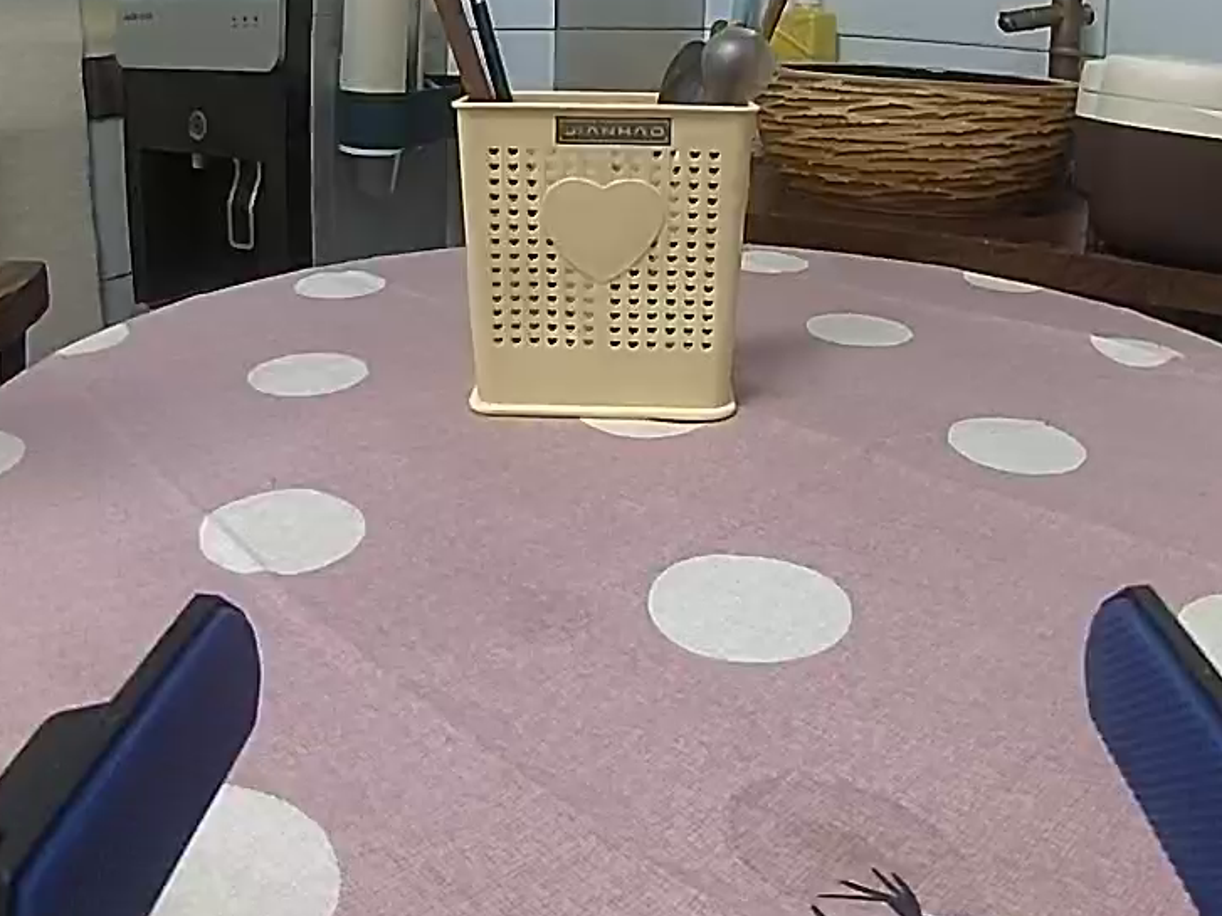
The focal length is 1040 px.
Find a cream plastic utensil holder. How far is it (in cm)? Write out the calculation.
Location: (604, 209)
Endpoints: (466, 250), (739, 259)
Size in pixels = √((739 − 466)² + (259 − 250)²) = 273 px
Actual size ≈ 13.0 cm
Distance = focal length × actual size ÷ size in pixels = 1040 × 13.0 ÷ 273 = 49.5 cm
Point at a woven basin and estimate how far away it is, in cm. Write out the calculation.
Location: (846, 131)
Endpoints: (909, 206), (920, 70)
Size in pixels = √((920 − 909)² + (206 − 70)²) = 136 px
Actual size ≈ 13.7 cm
Distance = focal length × actual size ÷ size in pixels = 1040 × 13.7 ÷ 136 = 104.8 cm
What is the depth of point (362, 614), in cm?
32.9
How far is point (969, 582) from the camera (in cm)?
35.8
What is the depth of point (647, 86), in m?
1.394
